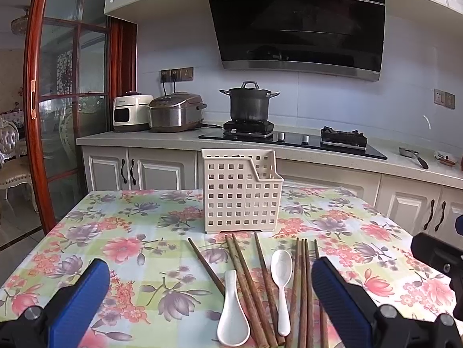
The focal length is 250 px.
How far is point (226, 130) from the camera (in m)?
1.139
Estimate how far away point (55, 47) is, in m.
1.078
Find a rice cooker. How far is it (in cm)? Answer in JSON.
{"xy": [177, 111], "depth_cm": 122.6}
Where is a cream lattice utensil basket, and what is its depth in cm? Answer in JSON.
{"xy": [241, 191], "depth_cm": 43.5}
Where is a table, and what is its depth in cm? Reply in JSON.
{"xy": [116, 232], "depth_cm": 46.0}
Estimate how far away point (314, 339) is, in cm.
22.7
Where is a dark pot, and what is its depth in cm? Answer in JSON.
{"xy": [249, 101], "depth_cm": 105.8}
